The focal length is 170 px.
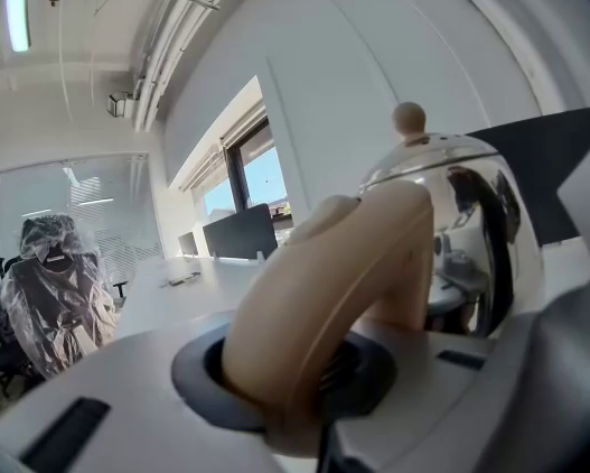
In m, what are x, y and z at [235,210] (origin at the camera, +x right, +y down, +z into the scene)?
(-0.547, -0.240, 1.484)

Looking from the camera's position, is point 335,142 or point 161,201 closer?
point 335,142

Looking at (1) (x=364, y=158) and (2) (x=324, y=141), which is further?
(2) (x=324, y=141)

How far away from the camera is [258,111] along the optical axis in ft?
3.242

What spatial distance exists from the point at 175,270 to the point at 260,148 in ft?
3.699

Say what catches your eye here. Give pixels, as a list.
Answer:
- handle [339, 283]

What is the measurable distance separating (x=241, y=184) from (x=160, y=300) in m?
1.208

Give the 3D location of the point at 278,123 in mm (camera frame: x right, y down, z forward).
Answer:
(-76, -549, 717)

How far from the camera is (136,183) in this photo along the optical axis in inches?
68.34

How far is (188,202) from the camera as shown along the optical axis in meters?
2.327

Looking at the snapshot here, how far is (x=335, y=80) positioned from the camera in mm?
528

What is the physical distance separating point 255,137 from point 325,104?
833mm

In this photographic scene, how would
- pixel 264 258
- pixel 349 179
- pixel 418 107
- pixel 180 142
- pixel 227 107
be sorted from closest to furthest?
pixel 418 107, pixel 349 179, pixel 264 258, pixel 227 107, pixel 180 142

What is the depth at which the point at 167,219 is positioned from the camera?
2076 millimetres

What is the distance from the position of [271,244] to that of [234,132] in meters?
1.095

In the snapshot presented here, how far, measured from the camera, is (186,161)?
1502 mm

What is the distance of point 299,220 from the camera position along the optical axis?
78.1cm

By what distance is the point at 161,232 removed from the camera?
6.584ft
